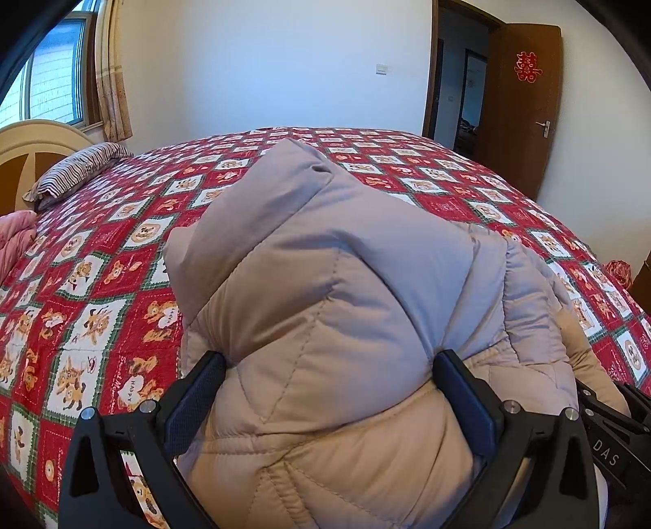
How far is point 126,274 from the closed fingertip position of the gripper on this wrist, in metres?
0.275

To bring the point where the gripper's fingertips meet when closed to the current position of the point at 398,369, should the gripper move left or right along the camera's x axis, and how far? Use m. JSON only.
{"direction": "right", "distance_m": 0.026}

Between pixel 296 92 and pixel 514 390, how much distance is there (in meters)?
2.079

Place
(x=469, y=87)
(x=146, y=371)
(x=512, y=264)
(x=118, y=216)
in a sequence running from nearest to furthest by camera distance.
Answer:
(x=512, y=264)
(x=146, y=371)
(x=118, y=216)
(x=469, y=87)

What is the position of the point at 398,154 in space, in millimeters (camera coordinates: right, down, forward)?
(200, -360, 628)

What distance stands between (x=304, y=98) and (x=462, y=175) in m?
1.609

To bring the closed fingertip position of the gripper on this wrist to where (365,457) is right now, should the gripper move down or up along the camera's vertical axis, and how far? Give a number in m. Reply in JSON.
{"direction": "down", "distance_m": 0.020}

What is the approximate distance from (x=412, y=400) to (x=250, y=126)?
2.067m

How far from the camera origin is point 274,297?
8.6cm

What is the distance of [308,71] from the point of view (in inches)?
55.22

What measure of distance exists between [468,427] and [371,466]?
0.115ft

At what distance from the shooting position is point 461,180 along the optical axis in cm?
50.4

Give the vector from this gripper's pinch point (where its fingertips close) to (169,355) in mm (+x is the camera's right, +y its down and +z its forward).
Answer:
(-125, 24, 32)

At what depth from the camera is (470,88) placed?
8.548ft

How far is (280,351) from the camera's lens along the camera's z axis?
0.273ft

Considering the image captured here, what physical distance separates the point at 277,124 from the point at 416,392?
6.723 feet

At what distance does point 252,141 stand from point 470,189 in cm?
73.1

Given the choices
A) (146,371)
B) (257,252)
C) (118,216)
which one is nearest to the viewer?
(257,252)

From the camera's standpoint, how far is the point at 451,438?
6.6 cm

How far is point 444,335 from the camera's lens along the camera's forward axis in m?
0.099

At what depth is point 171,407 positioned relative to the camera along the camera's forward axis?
59 mm

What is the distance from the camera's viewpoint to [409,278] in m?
0.091

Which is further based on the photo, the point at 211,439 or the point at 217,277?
the point at 217,277

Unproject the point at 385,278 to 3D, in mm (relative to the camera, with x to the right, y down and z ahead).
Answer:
(20, -1, 89)

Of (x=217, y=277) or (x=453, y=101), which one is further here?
(x=453, y=101)

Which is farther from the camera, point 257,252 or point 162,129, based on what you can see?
point 162,129

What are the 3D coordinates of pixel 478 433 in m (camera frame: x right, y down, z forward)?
(0.048, 0.048, 0.058)
